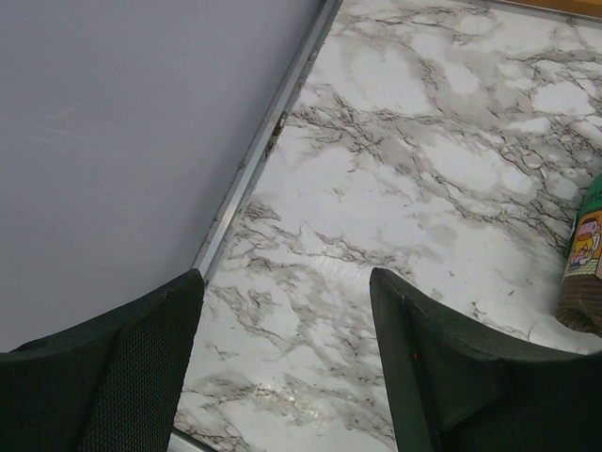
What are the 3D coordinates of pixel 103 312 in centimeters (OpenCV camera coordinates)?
(-16.2, 6.5, 29.5)

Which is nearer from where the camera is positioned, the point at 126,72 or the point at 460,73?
the point at 126,72

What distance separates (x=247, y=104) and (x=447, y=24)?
0.246 metres

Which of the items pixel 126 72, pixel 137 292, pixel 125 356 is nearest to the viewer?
pixel 125 356

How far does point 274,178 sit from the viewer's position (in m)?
0.401

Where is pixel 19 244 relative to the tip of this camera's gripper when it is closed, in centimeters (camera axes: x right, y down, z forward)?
(-15.2, -1.1, 5.4)

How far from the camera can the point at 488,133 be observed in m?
0.381

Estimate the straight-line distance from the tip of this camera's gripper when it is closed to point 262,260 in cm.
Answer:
23.5

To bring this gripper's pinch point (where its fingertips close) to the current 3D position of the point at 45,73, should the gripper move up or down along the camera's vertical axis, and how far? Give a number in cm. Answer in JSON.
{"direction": "up", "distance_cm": 9.6}

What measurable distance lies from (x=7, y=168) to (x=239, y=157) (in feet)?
0.827

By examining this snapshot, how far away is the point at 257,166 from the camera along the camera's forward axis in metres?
0.414

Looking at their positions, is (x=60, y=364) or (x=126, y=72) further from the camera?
(x=126, y=72)

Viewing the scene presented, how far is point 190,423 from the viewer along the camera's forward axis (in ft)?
1.156

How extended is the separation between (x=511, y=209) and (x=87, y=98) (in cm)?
36.4

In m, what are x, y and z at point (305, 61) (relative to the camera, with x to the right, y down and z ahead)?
(0.001, -0.200, 0.435)

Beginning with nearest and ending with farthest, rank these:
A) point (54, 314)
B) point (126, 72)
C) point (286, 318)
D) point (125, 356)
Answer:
1. point (125, 356)
2. point (126, 72)
3. point (54, 314)
4. point (286, 318)

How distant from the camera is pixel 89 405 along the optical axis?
0.069m

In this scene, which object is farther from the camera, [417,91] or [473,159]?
[417,91]

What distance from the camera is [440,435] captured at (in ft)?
0.260

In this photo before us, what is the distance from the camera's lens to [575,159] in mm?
362

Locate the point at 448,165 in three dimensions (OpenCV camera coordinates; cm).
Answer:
(14.8, -6.8, 37.8)

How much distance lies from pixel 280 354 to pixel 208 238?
145mm

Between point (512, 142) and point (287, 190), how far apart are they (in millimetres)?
237

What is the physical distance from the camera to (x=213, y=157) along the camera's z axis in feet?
1.197

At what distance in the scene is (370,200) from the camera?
0.381 metres

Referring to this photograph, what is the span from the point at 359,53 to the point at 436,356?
41.5cm

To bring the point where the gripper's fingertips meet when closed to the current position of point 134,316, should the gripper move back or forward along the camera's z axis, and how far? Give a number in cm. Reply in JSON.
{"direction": "back", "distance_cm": 5.6}
